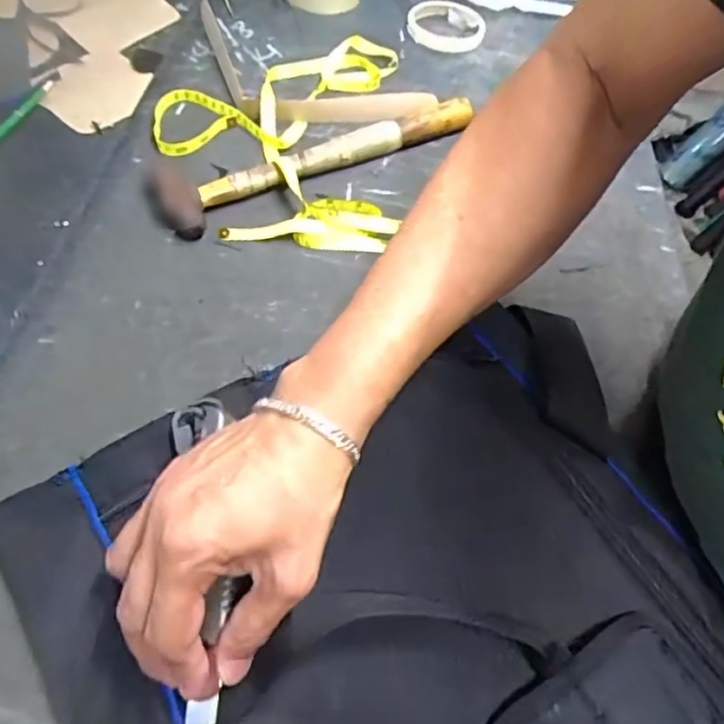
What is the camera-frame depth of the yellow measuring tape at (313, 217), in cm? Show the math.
Opposite edges: (170, 220), (395, 220)
Real size parallel to the image plane ≈ 20.9 cm
Apparent size = 395 - 170 = 225 px
Focal length ≈ 600 px
Distance from the camera = focal length · real size / apparent size = 600 · 20.9 / 225 = 55.7 cm
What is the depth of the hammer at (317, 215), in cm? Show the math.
Opposite edges: (169, 201), (473, 111)
Real size parallel to the image plane ≈ 28.6 cm
Apparent size = √((473 - 169)² + (201 - 111)²) = 317 px
Distance from the camera = focal length · real size / apparent size = 600 · 28.6 / 317 = 54.1 cm
